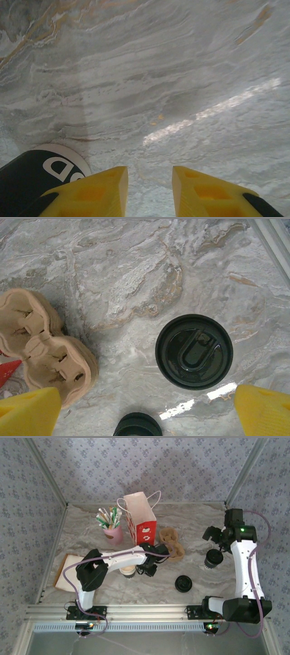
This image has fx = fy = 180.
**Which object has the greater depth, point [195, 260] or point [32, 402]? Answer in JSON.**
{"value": "point [195, 260]"}

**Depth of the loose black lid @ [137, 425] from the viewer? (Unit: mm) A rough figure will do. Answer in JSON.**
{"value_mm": 299}

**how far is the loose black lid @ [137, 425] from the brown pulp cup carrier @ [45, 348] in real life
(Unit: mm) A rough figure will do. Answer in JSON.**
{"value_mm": 200}

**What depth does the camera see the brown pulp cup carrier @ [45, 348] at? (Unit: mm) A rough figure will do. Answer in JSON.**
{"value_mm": 286}

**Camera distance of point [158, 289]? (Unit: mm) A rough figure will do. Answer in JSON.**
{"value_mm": 322}

